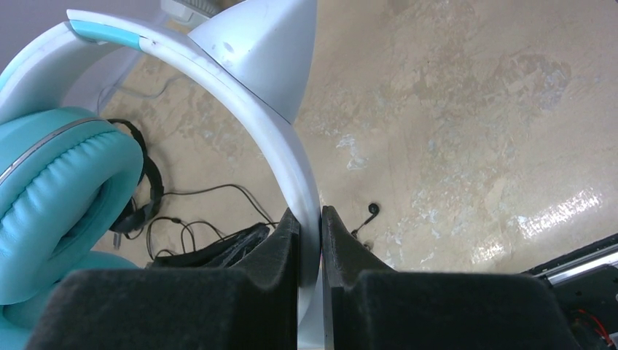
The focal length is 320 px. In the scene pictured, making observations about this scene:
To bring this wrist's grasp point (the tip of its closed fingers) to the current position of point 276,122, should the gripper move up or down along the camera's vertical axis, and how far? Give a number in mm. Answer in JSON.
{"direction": "up", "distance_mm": 36}

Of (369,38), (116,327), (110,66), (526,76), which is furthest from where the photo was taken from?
(110,66)

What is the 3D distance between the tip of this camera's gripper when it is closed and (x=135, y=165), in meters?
0.087

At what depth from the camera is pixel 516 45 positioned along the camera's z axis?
39.1cm

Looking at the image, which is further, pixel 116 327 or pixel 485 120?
pixel 485 120

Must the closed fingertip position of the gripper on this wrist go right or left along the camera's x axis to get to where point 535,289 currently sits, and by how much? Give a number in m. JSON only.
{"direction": "right", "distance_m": 0.026}

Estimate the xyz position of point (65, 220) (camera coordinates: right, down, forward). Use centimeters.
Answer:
(-9.5, 1.5, 12.0)

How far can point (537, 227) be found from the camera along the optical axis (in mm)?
402

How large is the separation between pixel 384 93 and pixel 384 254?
0.244 meters

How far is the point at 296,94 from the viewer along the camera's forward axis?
0.125 metres

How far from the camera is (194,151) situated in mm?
633

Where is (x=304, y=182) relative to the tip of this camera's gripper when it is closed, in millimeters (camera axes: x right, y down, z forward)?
(-2, -14, -31)

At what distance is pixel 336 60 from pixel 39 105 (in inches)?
16.75

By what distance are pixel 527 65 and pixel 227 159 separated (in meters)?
0.492

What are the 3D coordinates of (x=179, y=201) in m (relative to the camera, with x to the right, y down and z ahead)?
(-0.286, 0.045, 0.666)

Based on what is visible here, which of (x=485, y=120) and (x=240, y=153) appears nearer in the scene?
(x=485, y=120)

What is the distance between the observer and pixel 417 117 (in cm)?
44.9

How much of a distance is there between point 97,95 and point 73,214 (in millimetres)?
774

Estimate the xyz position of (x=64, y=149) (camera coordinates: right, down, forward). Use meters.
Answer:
(-0.094, -0.012, 0.118)

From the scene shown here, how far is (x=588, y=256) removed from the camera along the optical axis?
1.252ft

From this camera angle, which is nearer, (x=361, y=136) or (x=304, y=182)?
(x=304, y=182)

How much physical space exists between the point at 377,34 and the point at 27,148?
44.8 cm

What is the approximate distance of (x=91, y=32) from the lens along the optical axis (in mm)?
104

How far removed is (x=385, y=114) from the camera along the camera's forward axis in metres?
0.468

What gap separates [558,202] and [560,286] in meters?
0.105

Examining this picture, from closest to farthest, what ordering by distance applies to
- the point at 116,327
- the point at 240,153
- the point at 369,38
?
the point at 116,327 < the point at 369,38 < the point at 240,153

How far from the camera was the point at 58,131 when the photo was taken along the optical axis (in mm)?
116
